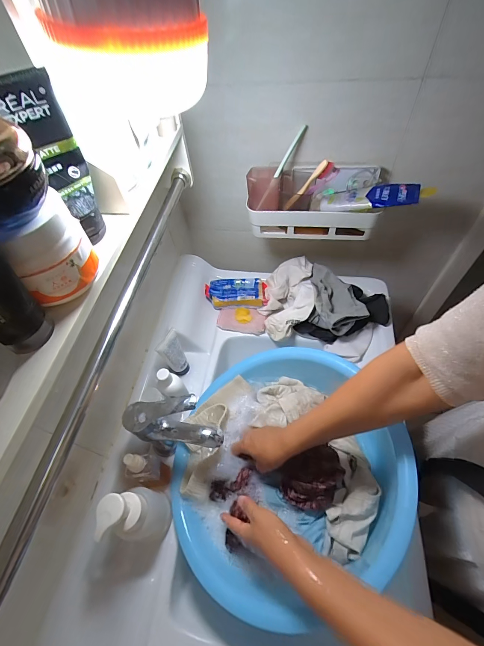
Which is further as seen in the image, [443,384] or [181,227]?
[181,227]

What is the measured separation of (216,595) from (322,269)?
0.61m

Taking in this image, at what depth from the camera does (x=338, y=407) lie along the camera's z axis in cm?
38.5

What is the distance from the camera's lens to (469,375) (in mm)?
284

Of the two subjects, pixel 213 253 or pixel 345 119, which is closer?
pixel 345 119

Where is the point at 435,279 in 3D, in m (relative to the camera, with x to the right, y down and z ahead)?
(0.506, -0.115, 0.793)

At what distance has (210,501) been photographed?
501 millimetres

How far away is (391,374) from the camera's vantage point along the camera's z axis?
1.128ft

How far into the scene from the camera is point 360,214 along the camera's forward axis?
55.5cm

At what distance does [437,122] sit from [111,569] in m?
0.88

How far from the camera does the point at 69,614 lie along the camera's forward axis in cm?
42.7

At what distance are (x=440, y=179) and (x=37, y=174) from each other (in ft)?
2.25

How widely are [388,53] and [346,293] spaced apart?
0.40 m

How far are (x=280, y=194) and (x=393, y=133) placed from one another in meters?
0.23

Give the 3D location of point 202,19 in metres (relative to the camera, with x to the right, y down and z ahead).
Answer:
(-0.031, -0.237, 0.237)

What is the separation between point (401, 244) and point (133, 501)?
73.9 cm

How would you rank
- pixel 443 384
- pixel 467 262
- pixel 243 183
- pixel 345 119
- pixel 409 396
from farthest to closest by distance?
1. pixel 467 262
2. pixel 243 183
3. pixel 345 119
4. pixel 409 396
5. pixel 443 384

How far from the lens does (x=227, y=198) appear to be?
69.9 cm

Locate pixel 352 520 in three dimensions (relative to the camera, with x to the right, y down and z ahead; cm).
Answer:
(16.1, 28.9, 44.4)

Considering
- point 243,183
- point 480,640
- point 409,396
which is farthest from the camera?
point 243,183

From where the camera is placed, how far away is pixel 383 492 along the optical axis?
17.75 inches

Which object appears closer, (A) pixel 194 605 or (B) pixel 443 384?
(B) pixel 443 384

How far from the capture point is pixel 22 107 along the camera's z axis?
0.735ft
